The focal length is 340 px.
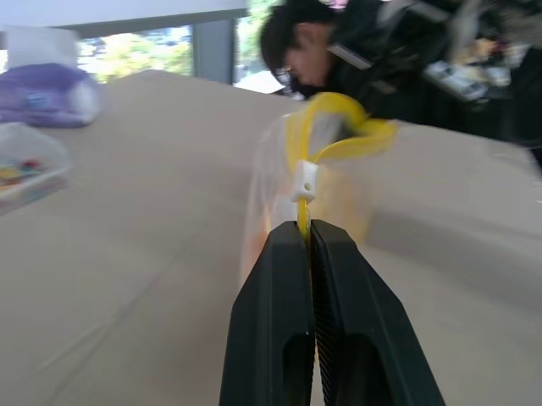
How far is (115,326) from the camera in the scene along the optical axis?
0.748ft

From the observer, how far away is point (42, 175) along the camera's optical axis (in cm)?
33.6

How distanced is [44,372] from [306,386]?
0.694ft

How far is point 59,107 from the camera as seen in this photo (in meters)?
0.44

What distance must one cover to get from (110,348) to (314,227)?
7.63 inches

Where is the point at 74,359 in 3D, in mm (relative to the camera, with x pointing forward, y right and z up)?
(209, -125, -97)

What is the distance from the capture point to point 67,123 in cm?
44.3

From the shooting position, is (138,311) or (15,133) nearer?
(138,311)

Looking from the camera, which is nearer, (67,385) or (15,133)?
(67,385)

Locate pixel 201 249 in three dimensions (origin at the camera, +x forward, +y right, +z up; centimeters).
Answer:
(28.8, -6.0, -3.8)

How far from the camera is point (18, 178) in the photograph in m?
0.33

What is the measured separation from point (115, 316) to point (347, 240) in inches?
8.41

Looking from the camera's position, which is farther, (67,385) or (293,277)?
(67,385)

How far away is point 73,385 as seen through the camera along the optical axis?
0.646 ft

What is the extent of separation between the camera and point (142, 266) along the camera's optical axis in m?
0.27

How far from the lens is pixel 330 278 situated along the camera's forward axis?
68mm

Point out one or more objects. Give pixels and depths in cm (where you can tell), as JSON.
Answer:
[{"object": "small white slider", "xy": [304, 179], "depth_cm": 9.8}, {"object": "person", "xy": [339, 52]}]
